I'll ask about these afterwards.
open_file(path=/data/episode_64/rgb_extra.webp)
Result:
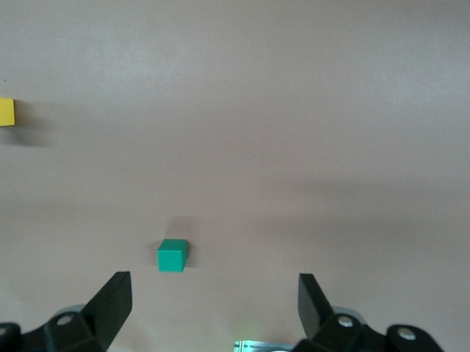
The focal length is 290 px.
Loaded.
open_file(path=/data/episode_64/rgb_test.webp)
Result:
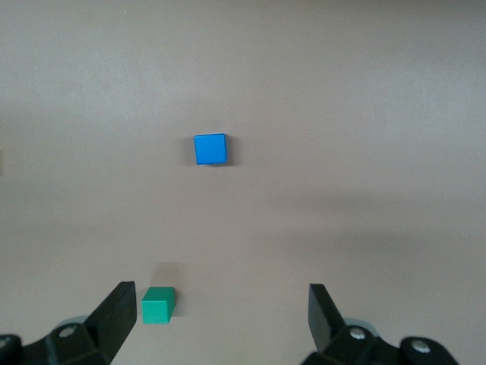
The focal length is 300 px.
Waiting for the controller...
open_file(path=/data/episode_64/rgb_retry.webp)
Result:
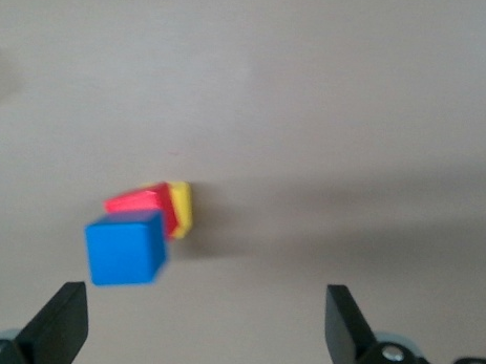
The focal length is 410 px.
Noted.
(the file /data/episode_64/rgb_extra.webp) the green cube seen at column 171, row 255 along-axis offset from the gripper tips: 39 cm.
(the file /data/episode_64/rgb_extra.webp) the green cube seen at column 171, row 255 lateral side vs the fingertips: Left.
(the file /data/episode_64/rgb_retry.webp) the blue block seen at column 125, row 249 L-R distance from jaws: Left 7 cm.
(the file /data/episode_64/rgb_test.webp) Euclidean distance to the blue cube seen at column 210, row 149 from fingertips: 35 cm.
